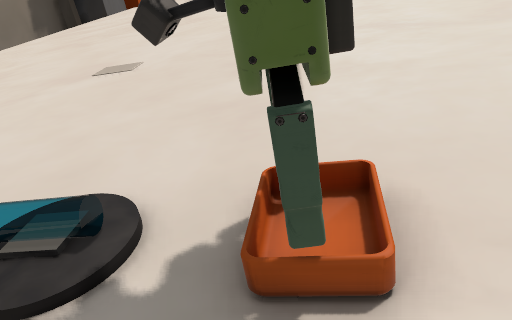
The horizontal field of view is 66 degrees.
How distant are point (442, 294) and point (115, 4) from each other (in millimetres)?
5157

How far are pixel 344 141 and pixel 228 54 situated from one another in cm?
65.8

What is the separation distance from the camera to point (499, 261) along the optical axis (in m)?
0.266

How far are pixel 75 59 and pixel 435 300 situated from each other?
1482 mm

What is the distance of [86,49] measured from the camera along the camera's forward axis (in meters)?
1.635

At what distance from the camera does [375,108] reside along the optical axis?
21.40 inches

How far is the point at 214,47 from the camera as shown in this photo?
3.860 feet

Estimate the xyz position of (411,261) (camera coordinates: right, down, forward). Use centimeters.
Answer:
(11.0, 7.2, 28.0)

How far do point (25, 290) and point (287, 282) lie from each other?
0.659 feet

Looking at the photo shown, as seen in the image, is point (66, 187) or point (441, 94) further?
point (441, 94)

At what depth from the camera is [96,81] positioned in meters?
1.021

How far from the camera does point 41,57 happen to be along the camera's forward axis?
64.85 inches

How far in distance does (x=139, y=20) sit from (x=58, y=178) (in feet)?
1.094

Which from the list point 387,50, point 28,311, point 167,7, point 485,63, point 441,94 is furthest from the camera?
point 387,50

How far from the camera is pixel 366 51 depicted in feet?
2.729

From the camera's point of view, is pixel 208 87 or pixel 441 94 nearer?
pixel 441 94

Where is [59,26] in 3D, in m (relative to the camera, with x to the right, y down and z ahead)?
(-2.135, -1.450, 4.299)

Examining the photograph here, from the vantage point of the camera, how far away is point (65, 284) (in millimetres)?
301

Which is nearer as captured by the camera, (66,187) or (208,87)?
(66,187)

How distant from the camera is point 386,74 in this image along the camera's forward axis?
670 mm

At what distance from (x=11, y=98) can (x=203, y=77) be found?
0.528m

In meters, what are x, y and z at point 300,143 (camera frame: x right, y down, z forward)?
(0.024, -0.009, 0.210)

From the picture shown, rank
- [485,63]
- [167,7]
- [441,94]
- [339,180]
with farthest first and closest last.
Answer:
[485,63] > [441,94] > [339,180] > [167,7]
